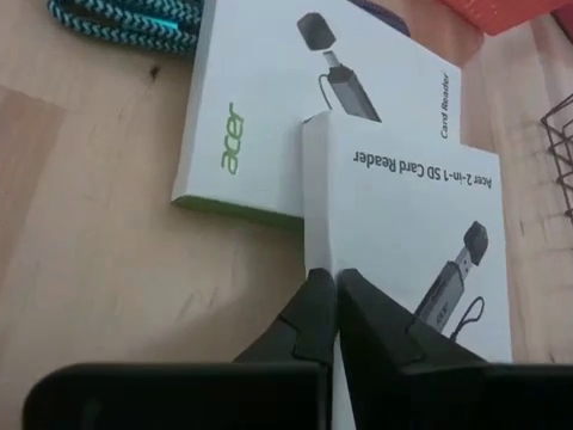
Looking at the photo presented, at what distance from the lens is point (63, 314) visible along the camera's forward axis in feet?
0.30

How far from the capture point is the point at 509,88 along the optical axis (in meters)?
0.28

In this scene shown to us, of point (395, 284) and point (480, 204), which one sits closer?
point (395, 284)

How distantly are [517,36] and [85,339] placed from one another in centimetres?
37.9

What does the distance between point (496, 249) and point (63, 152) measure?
14.5cm

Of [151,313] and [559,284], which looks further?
[559,284]

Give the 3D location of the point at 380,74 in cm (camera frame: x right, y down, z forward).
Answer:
(3.5, -5.3, 14.4)

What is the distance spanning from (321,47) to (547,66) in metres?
0.32

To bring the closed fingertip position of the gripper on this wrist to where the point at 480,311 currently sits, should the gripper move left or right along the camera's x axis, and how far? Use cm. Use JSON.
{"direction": "right", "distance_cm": 5.4}

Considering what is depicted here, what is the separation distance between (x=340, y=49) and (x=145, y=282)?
0.10 m

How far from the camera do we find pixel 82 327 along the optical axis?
0.09m

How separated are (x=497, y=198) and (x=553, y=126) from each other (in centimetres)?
21.5

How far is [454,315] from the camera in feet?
0.41

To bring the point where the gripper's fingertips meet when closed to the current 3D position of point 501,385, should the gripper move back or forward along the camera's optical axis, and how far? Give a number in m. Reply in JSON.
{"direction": "back", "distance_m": 0.074}

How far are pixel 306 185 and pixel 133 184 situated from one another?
1.96 inches

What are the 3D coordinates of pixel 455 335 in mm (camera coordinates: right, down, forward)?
(55, 39, 124)

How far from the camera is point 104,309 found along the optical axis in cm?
9.8

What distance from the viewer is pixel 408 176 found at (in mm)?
126

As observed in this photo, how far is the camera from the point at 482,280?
135 mm

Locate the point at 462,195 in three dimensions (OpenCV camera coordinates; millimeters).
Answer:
(63, -7, 137)

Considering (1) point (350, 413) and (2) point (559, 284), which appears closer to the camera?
(1) point (350, 413)

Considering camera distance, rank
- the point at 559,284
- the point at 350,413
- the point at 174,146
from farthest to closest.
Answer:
the point at 559,284, the point at 174,146, the point at 350,413

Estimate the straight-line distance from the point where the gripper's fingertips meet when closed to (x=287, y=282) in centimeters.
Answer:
2.4

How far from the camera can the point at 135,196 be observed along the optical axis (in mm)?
111

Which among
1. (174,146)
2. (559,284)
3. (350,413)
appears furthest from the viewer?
(559,284)

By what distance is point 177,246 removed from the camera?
0.11 m

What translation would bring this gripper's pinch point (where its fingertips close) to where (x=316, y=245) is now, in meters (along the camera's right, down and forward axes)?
(-0.005, -0.011, 0.002)
